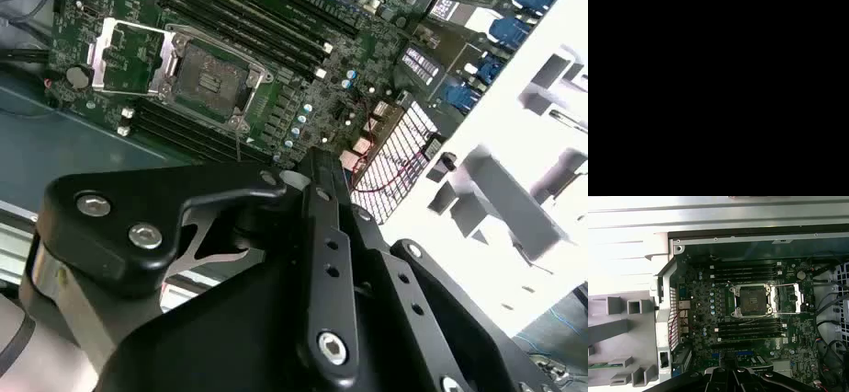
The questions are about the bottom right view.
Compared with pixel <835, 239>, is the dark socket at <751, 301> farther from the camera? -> Yes
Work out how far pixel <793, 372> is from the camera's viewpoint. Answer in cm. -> That's 36.2 centimeters.
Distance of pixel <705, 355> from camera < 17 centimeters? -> No
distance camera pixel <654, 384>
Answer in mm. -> About 367 millimeters from the camera.
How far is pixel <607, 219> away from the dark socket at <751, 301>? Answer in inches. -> 15.4 inches
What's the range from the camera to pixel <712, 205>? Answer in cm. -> It's 38.9 centimeters away.
